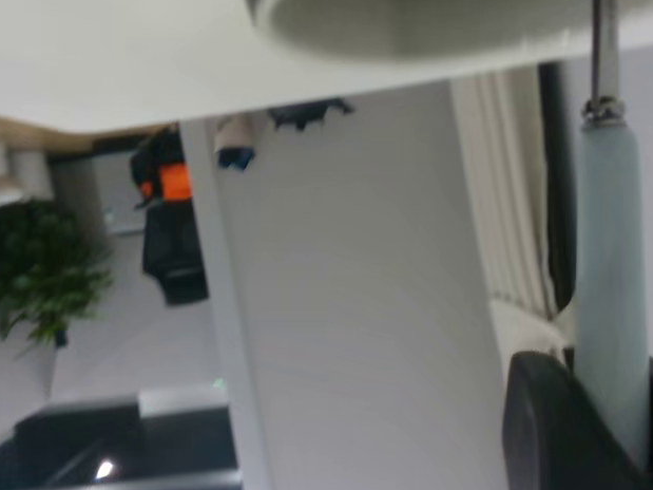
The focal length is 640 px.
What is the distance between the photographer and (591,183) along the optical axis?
112mm

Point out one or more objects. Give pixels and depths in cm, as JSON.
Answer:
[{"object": "pale handle", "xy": [608, 311], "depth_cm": 10.9}]

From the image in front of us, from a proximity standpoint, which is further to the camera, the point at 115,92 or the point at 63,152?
the point at 63,152

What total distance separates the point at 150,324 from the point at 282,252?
11.083 ft

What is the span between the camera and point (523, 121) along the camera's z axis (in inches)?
45.27

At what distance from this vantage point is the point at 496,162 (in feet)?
4.218

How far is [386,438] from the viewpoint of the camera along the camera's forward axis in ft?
5.467

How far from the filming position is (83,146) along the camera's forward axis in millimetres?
4620

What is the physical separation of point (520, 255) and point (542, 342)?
0.194 meters

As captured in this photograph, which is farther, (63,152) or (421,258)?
(63,152)

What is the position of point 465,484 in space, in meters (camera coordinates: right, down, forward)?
(0.355, 0.611, 1.648)

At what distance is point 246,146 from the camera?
1.509 meters

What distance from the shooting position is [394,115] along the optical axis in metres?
1.517

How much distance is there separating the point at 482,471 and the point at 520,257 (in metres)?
0.641

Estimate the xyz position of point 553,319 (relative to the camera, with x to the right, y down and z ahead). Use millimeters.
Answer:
(439, 145, 1251)

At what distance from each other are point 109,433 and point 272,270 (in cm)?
391.1

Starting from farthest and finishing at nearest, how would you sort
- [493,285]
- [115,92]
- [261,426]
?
[261,426] → [493,285] → [115,92]

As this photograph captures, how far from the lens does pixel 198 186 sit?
5.365ft
